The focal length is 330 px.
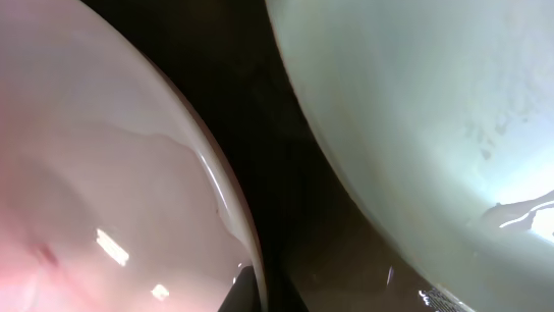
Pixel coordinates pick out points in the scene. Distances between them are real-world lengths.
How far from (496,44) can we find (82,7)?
0.105 metres

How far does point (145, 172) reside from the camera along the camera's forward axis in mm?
101

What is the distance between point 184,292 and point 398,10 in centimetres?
10.3

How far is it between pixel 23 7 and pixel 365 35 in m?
0.099

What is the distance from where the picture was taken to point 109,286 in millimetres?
118

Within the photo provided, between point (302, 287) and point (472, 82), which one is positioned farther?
point (302, 287)

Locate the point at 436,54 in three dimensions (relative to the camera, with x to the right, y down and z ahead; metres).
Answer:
(0.035, -0.022, 0.075)

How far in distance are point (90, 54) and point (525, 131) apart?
0.114 meters

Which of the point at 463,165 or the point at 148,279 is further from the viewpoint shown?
the point at 148,279

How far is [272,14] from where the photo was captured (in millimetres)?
81

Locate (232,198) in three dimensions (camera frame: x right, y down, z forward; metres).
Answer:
(-0.013, 0.012, 0.095)

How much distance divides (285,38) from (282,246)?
0.057m

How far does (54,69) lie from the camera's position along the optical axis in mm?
101

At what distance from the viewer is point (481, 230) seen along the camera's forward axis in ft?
0.274

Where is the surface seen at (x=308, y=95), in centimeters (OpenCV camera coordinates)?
(0.8, -1.6, 8.6)

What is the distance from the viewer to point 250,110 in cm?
8.8

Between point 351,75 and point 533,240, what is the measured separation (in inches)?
2.32

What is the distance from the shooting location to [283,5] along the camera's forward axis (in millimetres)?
80

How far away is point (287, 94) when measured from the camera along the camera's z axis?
8.6 centimetres

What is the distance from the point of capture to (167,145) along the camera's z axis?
9.7 cm
